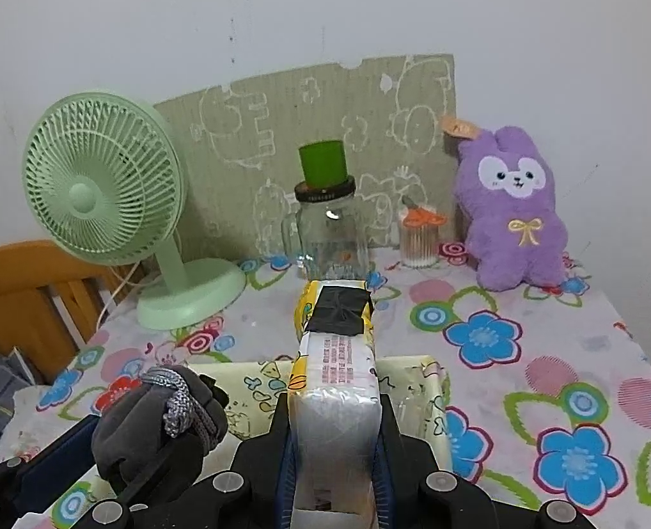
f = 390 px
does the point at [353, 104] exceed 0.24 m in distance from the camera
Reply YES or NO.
YES

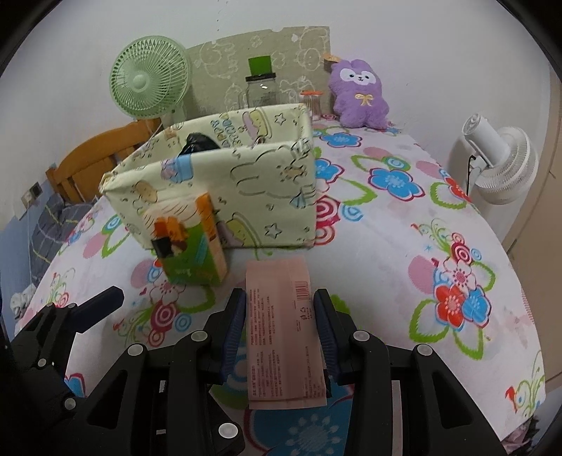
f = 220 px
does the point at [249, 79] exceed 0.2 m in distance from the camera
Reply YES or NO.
YES

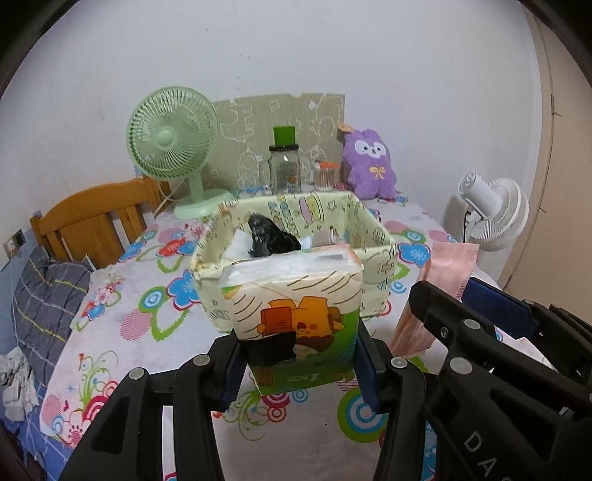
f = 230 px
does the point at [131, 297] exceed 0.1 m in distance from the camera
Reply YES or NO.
YES

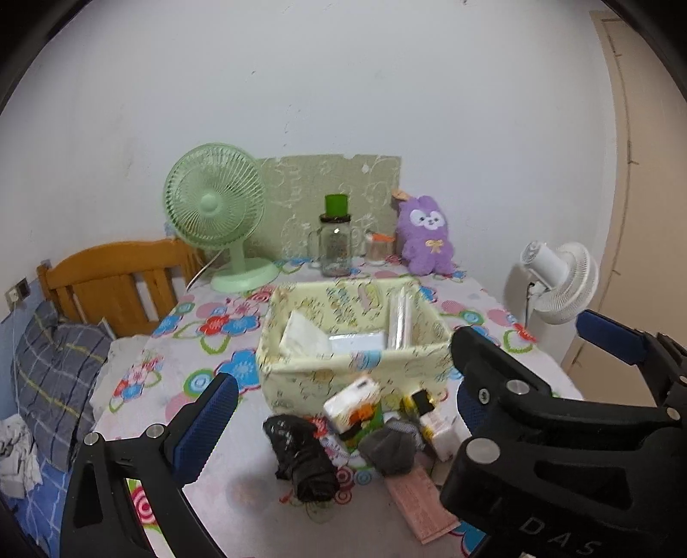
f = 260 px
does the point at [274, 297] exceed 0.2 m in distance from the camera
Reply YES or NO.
YES

